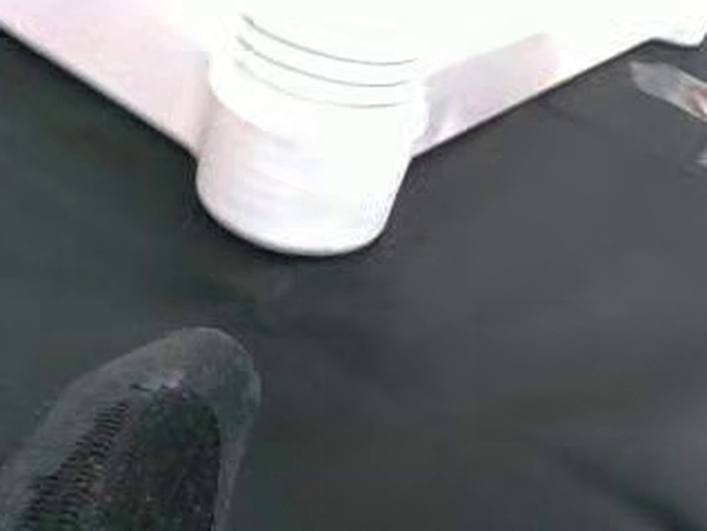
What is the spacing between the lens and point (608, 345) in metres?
0.260

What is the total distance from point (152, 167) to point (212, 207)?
0.031 meters

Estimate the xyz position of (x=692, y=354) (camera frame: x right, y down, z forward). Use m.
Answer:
(0.104, 0.027, 0.268)

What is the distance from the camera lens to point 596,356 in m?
0.254

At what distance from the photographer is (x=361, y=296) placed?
0.244 metres

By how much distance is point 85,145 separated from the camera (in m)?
0.265

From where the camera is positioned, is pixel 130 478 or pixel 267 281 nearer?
pixel 130 478

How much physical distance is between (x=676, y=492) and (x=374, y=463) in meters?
0.078

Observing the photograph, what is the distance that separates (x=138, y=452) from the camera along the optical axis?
3.04 inches

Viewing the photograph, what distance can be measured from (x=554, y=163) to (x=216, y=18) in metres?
0.154

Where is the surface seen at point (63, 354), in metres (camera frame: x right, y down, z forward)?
(-0.060, 0.019, 0.201)

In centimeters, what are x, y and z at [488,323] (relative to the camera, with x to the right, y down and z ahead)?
(3.8, 1.6, 25.2)

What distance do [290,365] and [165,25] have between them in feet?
0.342

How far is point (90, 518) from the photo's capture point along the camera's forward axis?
0.226 ft

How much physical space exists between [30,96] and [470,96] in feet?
0.487

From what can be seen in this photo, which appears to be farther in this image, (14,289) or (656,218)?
(656,218)

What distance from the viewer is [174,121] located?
268 mm

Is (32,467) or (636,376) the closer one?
(32,467)

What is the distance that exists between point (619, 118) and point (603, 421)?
0.223 m

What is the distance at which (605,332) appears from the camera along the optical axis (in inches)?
10.44

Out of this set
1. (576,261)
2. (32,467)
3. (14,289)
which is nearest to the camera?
(32,467)

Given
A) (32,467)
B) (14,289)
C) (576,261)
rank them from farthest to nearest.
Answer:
(576,261), (14,289), (32,467)

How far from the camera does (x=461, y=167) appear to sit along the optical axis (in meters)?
0.326
